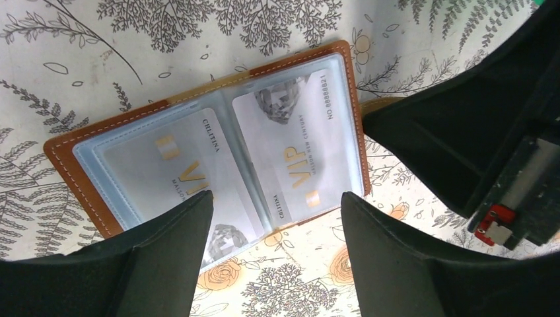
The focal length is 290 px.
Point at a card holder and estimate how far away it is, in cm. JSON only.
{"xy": [253, 138], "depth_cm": 15.0}
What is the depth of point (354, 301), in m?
0.246
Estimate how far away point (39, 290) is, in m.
0.047
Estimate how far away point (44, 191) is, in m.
0.136
